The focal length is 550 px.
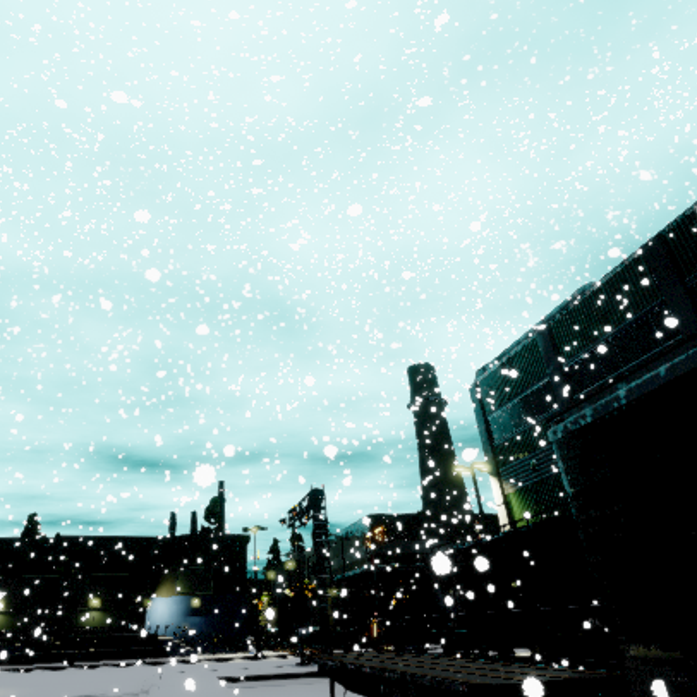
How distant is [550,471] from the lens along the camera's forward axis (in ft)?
102

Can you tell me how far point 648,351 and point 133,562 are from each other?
53452 millimetres

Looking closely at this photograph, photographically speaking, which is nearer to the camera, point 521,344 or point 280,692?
point 280,692

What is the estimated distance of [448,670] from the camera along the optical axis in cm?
957

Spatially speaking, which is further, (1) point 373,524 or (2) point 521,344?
(1) point 373,524

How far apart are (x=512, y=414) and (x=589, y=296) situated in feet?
30.3

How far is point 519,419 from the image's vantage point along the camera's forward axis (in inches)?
1335

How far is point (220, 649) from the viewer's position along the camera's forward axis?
55.2m

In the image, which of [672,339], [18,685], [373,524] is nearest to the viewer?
[672,339]

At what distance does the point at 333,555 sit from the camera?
2738 inches

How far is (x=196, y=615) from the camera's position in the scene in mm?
58746

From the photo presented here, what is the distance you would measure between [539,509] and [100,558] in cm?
4624

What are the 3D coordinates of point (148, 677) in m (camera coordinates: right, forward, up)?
(-11.45, 32.06, -18.15)

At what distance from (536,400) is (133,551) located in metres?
46.4

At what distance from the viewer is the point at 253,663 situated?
1632 inches

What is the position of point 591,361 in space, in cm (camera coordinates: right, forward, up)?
(1133, 2834, -36)

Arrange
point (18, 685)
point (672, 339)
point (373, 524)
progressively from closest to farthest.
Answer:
1. point (672, 339)
2. point (18, 685)
3. point (373, 524)

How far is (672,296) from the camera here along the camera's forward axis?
23567 mm

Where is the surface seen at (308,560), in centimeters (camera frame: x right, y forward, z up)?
(-643, 8162, -2921)

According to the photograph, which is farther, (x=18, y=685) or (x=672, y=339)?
(x=18, y=685)

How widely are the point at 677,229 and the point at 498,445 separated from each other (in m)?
16.7

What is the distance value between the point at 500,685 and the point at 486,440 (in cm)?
2980

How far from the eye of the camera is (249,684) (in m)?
28.8
